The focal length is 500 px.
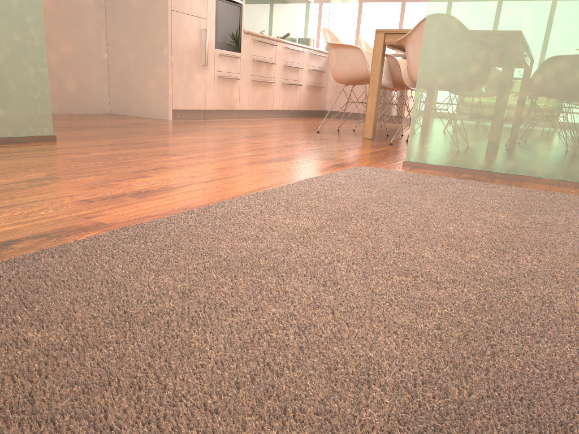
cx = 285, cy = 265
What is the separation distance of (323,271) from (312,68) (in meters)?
6.48

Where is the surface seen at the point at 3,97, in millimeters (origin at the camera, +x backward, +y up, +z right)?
(-2250, 758, -1275)

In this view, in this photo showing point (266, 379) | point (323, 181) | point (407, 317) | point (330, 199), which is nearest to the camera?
point (266, 379)

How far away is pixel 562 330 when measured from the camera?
2.34 feet

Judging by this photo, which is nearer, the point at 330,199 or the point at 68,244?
the point at 68,244

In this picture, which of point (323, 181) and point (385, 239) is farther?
point (323, 181)

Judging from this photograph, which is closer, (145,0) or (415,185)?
(415,185)

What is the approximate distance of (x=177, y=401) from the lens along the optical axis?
1.59 ft

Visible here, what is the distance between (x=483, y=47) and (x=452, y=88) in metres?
0.21

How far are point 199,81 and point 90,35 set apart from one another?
1006 millimetres

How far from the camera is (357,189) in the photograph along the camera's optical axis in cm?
170

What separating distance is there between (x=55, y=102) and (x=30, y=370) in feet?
14.3

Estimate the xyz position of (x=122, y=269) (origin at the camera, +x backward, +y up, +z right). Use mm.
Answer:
(-823, -6, -269)

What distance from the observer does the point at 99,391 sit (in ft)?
1.64

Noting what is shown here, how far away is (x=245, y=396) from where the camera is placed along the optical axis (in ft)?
1.67

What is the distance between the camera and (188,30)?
446cm

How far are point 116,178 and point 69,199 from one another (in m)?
0.36

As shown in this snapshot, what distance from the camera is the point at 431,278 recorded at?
876mm

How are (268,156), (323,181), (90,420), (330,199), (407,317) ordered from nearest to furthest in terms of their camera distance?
1. (90,420)
2. (407,317)
3. (330,199)
4. (323,181)
5. (268,156)

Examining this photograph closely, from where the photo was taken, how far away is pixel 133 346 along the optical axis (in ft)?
1.90

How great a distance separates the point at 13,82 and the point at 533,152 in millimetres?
2380

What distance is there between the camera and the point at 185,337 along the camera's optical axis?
612 mm

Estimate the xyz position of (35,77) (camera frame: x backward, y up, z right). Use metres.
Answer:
(-2.37, 0.89, -1.19)
